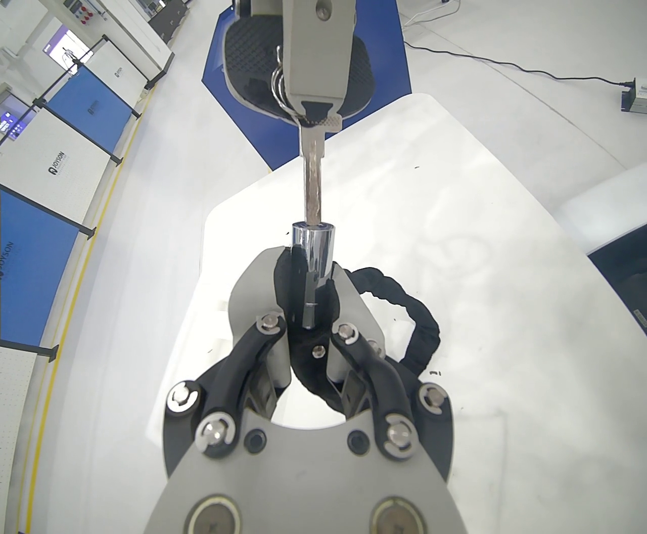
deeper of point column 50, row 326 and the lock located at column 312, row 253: point column 50, row 326
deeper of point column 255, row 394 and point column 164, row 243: point column 164, row 243
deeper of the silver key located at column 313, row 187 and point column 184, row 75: point column 184, row 75
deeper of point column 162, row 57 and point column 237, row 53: point column 162, row 57
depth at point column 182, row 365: 42.4 cm
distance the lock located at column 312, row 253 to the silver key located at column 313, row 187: 2.8 cm
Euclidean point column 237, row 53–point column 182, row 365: 46.5 cm
